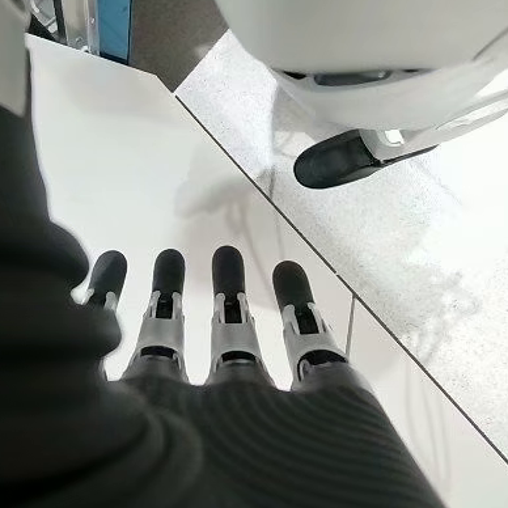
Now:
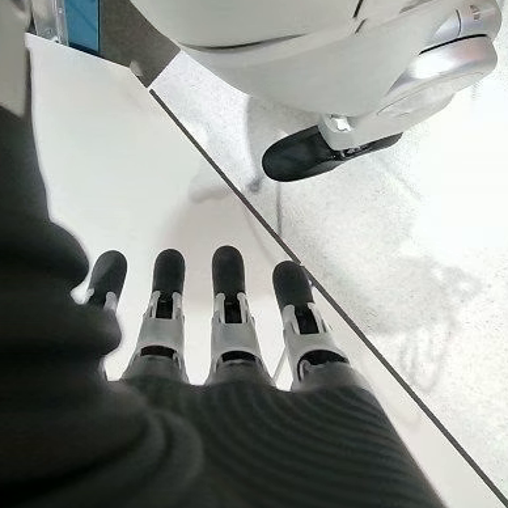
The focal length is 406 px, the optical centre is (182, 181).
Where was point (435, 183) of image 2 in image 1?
[477, 189]
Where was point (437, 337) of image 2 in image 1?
[482, 347]
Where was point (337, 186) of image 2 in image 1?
[373, 193]
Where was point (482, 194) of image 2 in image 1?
out of view
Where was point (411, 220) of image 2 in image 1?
[453, 227]
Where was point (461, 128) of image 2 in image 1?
[505, 132]
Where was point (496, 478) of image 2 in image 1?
out of view
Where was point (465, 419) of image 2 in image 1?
out of view
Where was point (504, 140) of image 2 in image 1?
out of view
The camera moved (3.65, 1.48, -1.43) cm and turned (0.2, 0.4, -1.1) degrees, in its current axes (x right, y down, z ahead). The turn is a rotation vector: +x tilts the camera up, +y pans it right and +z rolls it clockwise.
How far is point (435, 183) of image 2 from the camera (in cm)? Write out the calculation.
Match in image 1: (477, 189)
Lens distortion: too large to triangulate
Estimated depth ≈ 52.9 cm
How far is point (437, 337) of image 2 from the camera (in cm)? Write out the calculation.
Match in image 1: (482, 347)
Lens distortion: too large to triangulate
Estimated depth ≈ 53.5 cm
